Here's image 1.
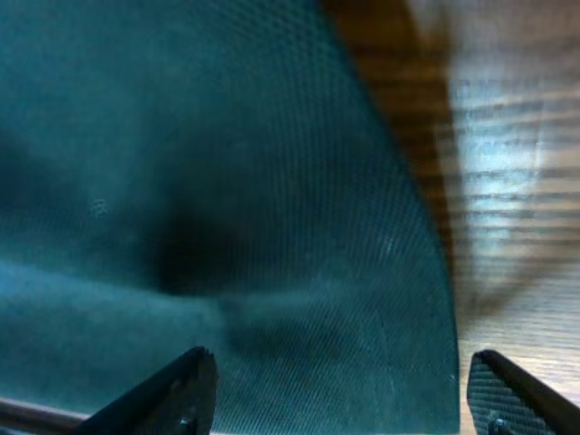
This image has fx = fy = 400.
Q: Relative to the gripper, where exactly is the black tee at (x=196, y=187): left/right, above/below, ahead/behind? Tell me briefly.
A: Approximately 29 millimeters left, 44 millimeters up and 5 millimeters forward.
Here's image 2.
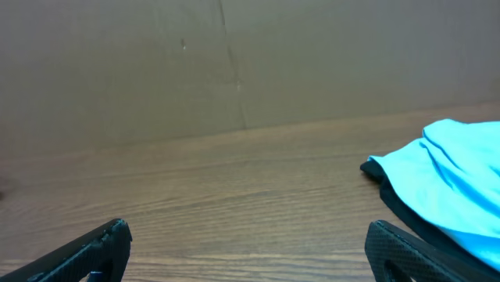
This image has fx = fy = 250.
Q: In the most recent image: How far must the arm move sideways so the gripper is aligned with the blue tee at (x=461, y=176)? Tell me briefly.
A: Roughly 275 millimeters right.
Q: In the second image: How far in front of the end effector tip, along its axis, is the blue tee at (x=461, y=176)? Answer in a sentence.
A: I'd say 206 millimeters.
